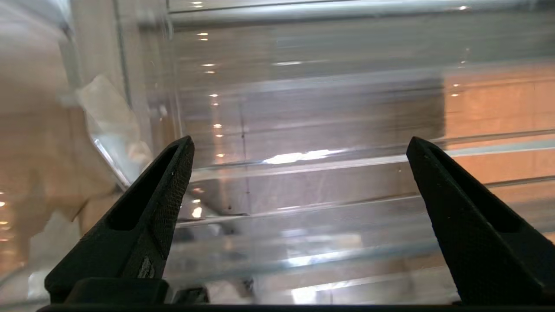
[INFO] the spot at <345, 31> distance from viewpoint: 28.7 cm.
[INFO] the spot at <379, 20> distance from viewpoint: 28.5 cm.
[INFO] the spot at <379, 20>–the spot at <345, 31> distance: 3.5 cm.
